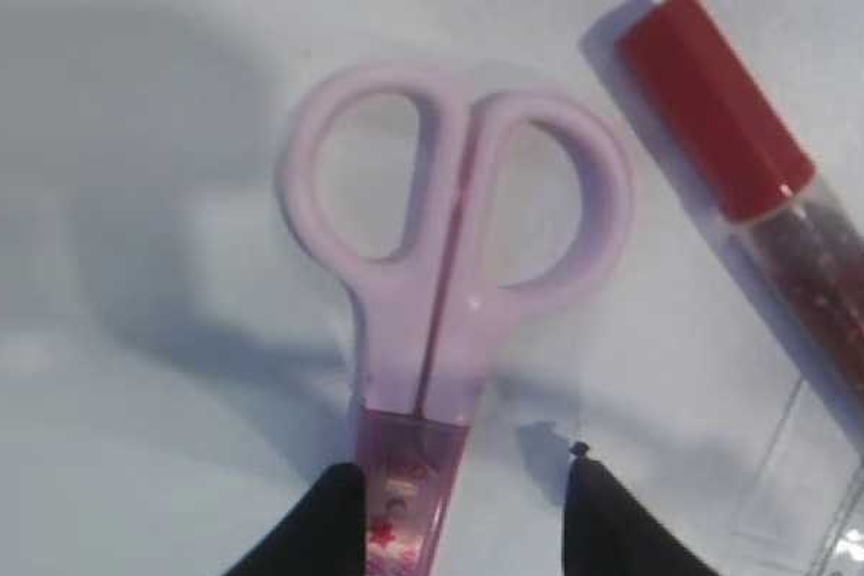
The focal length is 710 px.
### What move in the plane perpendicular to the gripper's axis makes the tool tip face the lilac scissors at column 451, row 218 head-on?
Left: 0.002m and up: 0.048m.

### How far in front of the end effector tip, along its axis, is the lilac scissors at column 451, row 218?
About 0.012m.

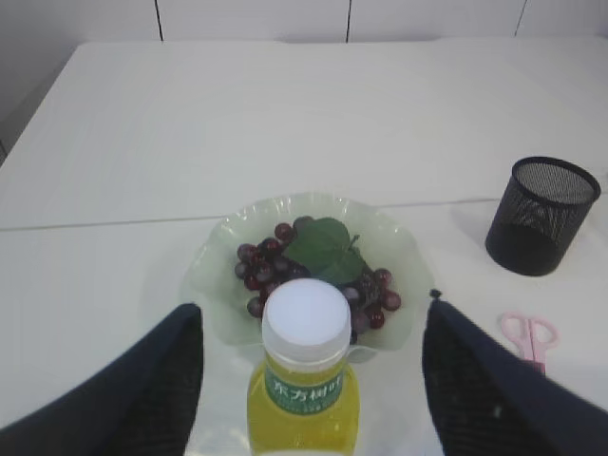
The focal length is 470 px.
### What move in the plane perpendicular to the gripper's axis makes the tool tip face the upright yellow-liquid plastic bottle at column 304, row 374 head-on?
Left: 0.003m and down: 0.068m.

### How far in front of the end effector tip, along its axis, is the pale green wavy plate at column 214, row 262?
About 0.306m.

